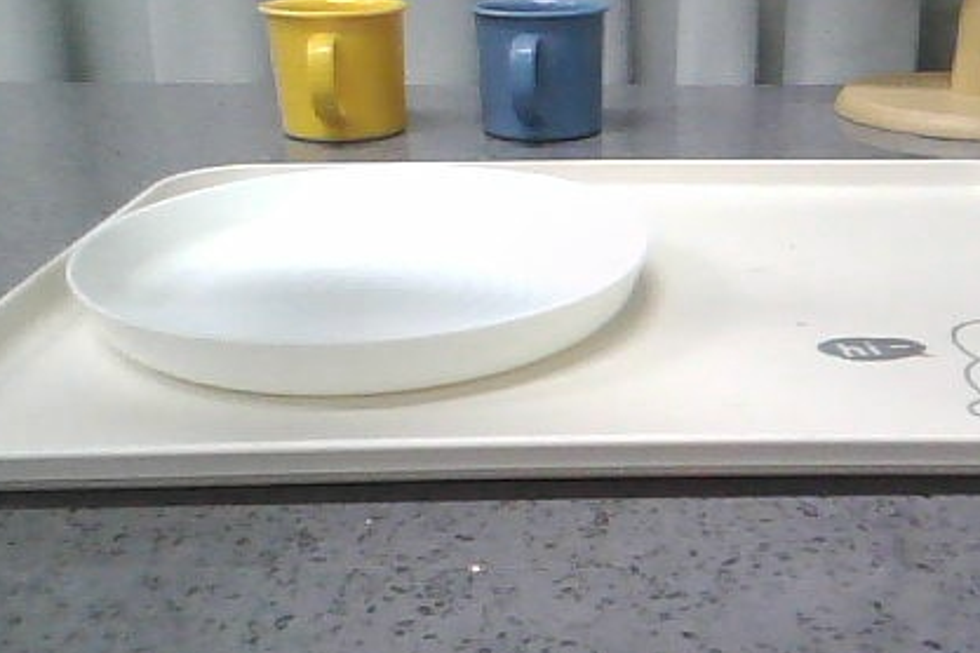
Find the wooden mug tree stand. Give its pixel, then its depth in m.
(978, 99), 0.667 m
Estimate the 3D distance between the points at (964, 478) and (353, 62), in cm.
43.2
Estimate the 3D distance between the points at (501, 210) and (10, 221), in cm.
51.5
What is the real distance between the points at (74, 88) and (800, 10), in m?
0.500
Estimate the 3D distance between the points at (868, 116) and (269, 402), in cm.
44.2
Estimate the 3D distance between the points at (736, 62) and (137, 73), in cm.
43.3
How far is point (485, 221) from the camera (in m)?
0.458
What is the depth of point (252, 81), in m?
0.776
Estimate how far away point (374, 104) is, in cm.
60.8
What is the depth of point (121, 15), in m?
0.822
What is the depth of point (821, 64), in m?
0.780
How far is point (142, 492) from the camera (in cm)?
27.1
